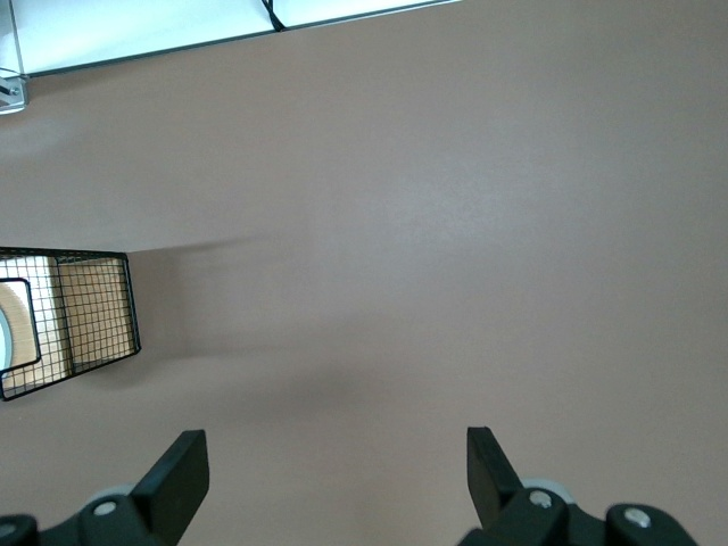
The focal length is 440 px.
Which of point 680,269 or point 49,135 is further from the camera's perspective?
point 49,135

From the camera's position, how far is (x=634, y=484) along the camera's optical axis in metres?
0.649

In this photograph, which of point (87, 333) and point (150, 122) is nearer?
point (87, 333)

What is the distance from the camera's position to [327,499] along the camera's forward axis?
0.679 metres

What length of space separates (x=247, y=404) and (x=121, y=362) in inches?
8.36

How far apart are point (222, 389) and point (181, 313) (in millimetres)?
134

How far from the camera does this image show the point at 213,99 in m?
0.664

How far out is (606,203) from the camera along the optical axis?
635 millimetres

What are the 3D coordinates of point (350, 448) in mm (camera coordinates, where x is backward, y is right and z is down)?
(-673, -25, 267)

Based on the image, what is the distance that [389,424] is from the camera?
668 mm

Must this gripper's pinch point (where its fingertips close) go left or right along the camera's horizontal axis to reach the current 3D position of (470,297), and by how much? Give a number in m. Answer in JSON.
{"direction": "right", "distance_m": 0.164}

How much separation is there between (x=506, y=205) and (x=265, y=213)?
0.359 metres

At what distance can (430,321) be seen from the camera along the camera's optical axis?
657 millimetres

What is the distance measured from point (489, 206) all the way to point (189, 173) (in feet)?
1.495

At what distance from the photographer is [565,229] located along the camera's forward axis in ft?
2.099

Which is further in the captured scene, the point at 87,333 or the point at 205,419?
the point at 205,419

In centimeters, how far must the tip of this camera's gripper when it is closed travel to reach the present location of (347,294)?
50.1

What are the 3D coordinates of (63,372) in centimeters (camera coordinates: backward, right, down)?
(-52.3, -36.5, 11.7)

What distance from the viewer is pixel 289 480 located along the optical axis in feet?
2.235

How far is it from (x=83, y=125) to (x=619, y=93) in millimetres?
806

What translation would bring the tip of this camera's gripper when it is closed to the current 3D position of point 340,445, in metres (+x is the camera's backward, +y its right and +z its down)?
(-0.510, -0.030, 0.202)

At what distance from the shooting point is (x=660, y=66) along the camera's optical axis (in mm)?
622

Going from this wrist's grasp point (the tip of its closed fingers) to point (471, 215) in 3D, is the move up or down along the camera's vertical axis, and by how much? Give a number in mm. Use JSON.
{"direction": "up", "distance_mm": 147}

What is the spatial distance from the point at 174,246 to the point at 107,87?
0.877 ft

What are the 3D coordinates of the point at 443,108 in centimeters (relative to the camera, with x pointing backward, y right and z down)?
(-64.3, 11.1, -24.4)
